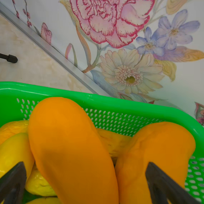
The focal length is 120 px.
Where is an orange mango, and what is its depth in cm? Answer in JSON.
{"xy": [68, 148], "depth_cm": 12.3}
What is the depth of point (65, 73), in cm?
31.5
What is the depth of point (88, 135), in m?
0.131
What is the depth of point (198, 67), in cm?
17.7
